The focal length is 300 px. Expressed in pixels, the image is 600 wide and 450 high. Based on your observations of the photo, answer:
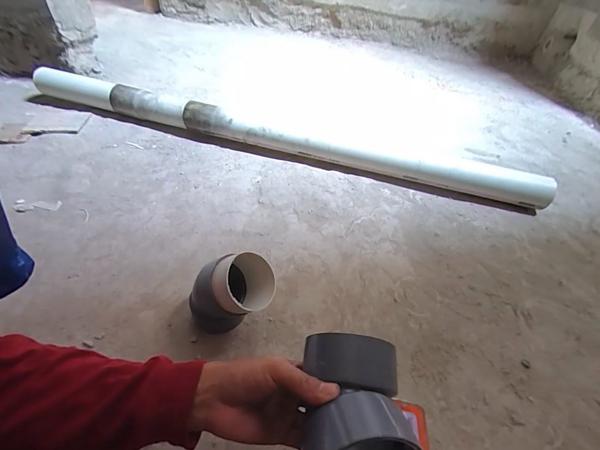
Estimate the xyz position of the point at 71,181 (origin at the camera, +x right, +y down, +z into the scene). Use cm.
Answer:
(-59.7, -11.3, 77.5)

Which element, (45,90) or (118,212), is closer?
(118,212)

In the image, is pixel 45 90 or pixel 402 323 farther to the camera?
pixel 45 90

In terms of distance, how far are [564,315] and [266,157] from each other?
82.1cm

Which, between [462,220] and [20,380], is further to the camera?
[462,220]

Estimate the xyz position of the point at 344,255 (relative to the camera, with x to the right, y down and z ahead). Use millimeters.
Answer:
(100, 67, 660)

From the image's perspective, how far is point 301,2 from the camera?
1927 millimetres

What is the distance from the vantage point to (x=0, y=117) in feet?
3.31

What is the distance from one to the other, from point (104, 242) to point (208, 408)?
52.9 centimetres

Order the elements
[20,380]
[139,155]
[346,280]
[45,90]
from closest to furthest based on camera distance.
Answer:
1. [20,380]
2. [346,280]
3. [139,155]
4. [45,90]

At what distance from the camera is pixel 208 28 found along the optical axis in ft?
6.95

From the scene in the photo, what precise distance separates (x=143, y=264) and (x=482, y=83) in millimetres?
1944

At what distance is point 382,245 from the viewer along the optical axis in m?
0.69

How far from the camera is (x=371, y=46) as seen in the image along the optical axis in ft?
6.73

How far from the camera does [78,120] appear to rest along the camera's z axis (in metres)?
0.96

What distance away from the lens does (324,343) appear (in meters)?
0.28

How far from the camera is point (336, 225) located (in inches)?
28.58

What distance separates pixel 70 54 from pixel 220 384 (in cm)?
144.4

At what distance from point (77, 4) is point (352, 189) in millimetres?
1249

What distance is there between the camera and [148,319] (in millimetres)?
530

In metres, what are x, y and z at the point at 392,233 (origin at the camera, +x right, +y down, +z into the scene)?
(0.225, 0.020, 0.723)

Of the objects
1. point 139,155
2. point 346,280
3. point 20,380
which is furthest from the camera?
point 139,155

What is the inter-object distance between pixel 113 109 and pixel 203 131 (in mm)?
343
